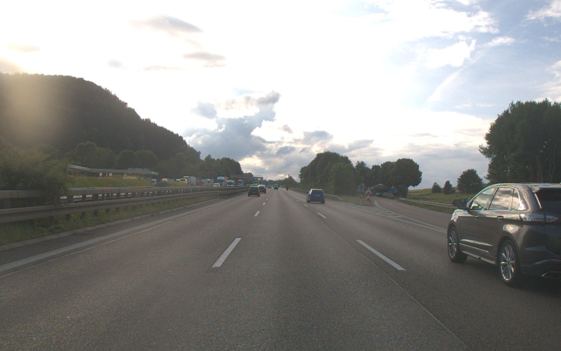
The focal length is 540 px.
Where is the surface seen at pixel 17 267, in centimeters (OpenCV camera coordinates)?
(-481, 160, 996)

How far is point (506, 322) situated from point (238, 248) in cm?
818

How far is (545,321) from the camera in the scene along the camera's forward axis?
20.5 ft

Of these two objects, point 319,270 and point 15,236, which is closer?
point 319,270

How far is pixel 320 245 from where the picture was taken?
14300 mm

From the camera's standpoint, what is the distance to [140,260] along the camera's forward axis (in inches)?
434

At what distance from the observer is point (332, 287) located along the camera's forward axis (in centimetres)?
838

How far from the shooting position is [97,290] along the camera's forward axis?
7976 millimetres

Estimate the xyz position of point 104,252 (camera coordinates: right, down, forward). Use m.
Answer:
(-3.97, 1.66, 12.23)

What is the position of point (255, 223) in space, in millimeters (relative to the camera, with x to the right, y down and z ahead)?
(-1038, 1896, 22526)

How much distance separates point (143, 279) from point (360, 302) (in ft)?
12.0

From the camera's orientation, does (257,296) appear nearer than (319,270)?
Yes

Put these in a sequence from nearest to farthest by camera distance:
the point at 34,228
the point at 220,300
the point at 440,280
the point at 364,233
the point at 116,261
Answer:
the point at 220,300
the point at 440,280
the point at 116,261
the point at 34,228
the point at 364,233

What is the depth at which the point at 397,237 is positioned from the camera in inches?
676

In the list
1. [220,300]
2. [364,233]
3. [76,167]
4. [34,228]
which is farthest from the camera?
[364,233]

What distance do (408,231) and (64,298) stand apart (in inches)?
569

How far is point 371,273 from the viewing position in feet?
31.7

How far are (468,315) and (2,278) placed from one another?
7150mm

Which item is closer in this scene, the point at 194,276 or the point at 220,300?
the point at 220,300

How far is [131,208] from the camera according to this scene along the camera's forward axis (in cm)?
2494

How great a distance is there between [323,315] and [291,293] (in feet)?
4.72

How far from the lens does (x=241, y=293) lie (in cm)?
777

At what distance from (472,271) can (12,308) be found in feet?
25.4
